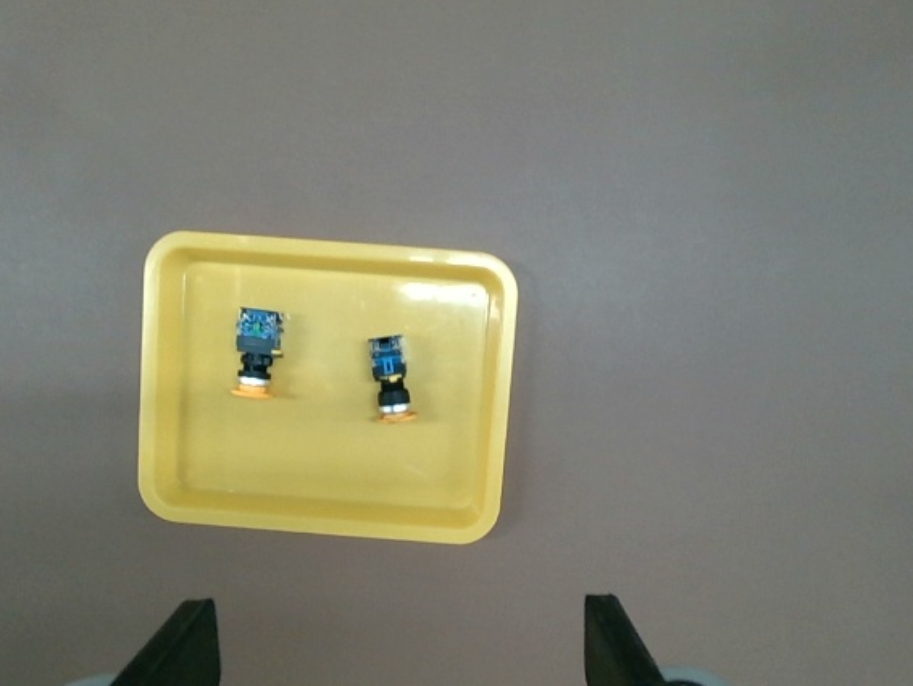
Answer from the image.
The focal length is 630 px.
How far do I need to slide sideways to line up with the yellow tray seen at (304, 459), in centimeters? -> 11.7 centimeters left
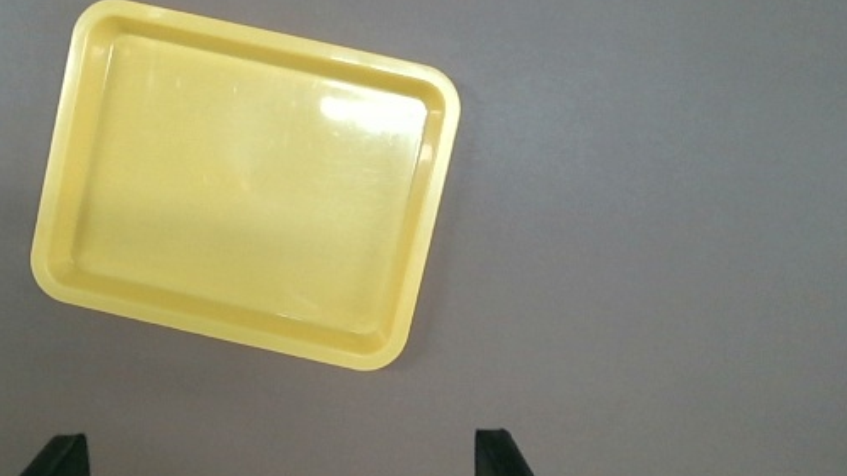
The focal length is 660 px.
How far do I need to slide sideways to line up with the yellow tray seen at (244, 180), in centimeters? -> 5.7 centimeters left
